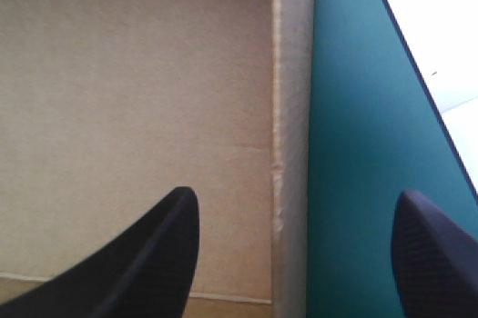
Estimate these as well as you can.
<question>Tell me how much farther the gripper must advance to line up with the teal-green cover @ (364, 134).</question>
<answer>~106mm</answer>
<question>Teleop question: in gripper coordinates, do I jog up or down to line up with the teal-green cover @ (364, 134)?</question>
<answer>down</answer>
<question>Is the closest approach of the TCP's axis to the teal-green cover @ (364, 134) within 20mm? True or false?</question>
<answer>false</answer>
